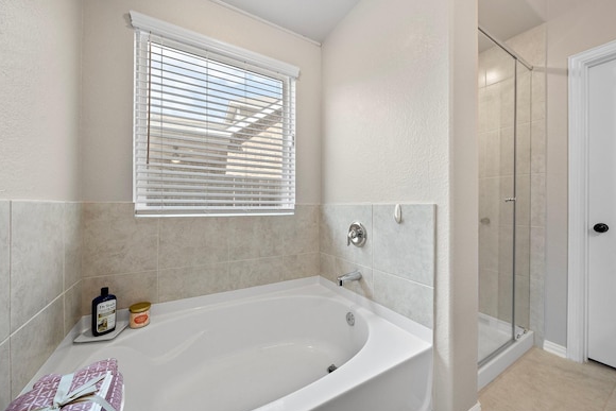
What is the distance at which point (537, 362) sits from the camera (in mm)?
1532

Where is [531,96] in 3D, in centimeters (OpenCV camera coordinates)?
(165, -81, 170)

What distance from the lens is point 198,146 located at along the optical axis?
1497 millimetres

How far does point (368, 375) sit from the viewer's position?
0.88m

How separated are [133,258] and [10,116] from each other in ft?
2.58

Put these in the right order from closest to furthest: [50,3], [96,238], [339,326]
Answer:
[50,3] → [96,238] → [339,326]

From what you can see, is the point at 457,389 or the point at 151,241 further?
the point at 151,241

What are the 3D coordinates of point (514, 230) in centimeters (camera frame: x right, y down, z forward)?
(151, 19, 171)

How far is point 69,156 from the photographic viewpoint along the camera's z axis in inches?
44.3

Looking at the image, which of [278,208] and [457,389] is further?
[278,208]

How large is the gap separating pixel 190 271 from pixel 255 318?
482 mm

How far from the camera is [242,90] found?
1632 mm

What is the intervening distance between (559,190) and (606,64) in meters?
0.80

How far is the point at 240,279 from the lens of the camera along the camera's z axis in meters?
1.60

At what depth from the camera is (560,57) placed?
1564mm

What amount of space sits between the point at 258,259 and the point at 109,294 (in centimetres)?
76

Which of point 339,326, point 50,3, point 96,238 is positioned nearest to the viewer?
point 50,3

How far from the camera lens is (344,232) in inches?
63.3

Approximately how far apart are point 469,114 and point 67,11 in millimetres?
1817

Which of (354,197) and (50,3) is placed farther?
(354,197)

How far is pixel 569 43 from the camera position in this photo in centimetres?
152

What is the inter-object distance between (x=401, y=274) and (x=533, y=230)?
1.30m

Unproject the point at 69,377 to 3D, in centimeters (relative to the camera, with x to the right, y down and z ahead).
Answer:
(-69, 50, 76)
